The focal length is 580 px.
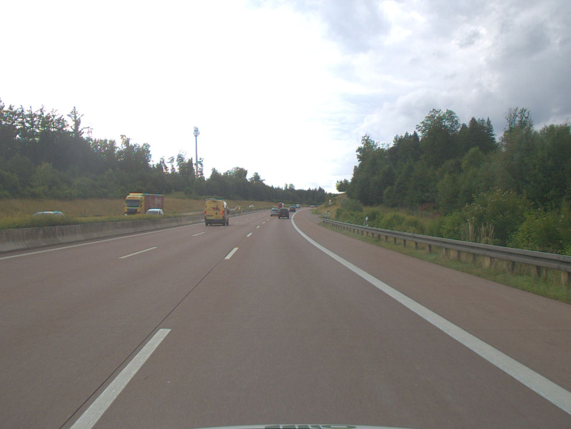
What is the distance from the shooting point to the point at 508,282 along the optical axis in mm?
13091

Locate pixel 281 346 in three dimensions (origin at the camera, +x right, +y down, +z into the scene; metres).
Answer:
(-0.05, 1.44, 6.63)

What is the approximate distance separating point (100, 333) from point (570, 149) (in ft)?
244

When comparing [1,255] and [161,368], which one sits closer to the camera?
[161,368]

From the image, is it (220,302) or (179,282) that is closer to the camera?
(220,302)

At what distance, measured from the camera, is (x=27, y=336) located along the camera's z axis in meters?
7.02

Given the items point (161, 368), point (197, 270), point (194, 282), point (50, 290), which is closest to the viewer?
point (161, 368)

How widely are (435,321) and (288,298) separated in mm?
2935

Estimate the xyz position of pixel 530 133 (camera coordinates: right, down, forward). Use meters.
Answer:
(30.22, -9.43, 71.22)

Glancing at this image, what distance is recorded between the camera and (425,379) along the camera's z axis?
5403 mm

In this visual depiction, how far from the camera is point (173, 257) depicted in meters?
19.2

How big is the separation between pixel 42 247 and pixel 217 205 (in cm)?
3316

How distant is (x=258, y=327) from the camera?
304 inches

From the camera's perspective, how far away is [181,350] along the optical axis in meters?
6.44

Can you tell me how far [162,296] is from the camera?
34.4 feet

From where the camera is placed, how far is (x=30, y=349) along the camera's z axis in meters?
6.34

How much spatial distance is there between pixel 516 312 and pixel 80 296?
7.45 metres

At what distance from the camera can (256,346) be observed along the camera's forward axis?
6665 millimetres

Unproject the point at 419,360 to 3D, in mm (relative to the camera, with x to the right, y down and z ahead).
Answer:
(1407, 1454, 6064)

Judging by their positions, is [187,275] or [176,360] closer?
[176,360]

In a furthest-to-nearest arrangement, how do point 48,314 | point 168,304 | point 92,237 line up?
point 92,237, point 168,304, point 48,314

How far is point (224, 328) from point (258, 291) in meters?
3.58

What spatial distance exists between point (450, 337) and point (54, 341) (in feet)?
15.7
